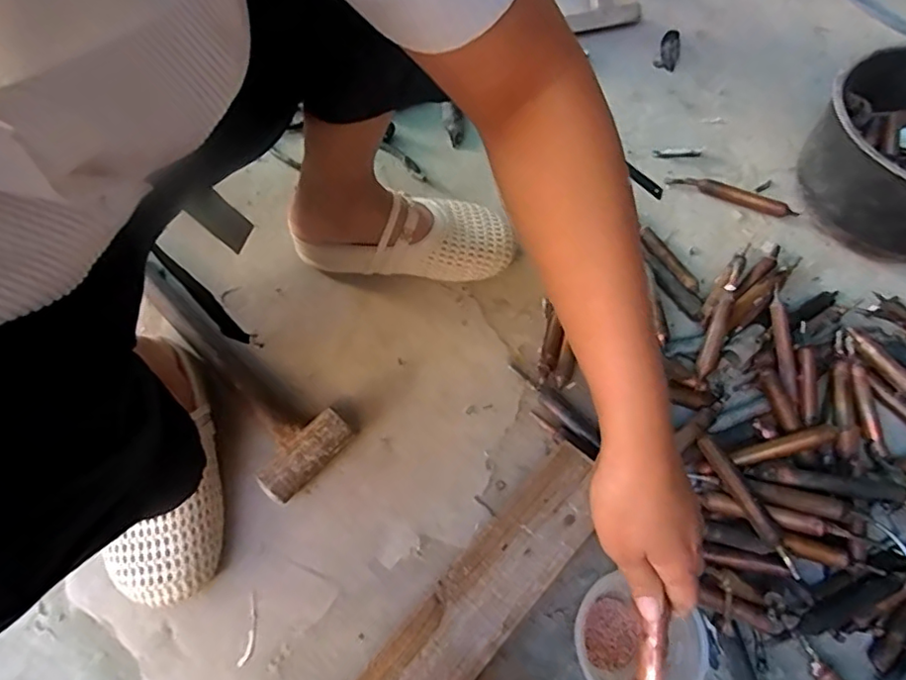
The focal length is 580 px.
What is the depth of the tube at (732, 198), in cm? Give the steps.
Edge pixels: (675, 178), (796, 215)
Actual size ≈ 15.7 cm
Size in pixels = √((796 - 675)² + (215 - 178)²) = 127 px
Distance from the camera = focal length · actual size / size in pixels = 580 · 15.7 / 127 = 71.7 cm
